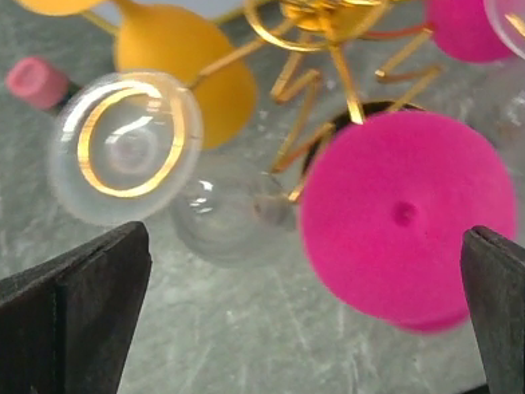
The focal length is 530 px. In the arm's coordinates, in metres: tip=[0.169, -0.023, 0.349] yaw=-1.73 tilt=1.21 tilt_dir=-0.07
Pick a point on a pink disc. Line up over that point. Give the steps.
Pink disc: pixel (402, 181)
Going straight down, the gripper lands at: (340, 252)
Gap right in the picture ≈ 0.022 m
Gap up in the picture ≈ 0.026 m
Picture right, in the arm's axes = (cos(yaw), sin(yaw)) = (cos(-1.73), sin(-1.73)) = (-0.159, -0.987)
Picture up, in the arm's axes = (-sin(yaw), cos(yaw)) = (0.987, -0.159)
Move = gap right × picture right + gap up × picture up = 0.022 × (-0.159, -0.987) + 0.026 × (0.987, -0.159) = (0.022, -0.026) m
New position = tip + move = (0.169, -0.023) + (0.022, -0.026) = (0.191, -0.049) m
Length of the move = √(0.022² + (-0.026)²) = 0.034 m
Lined up to begin with (within 0.02 m)? 0.034 ≥ 0.02, so no
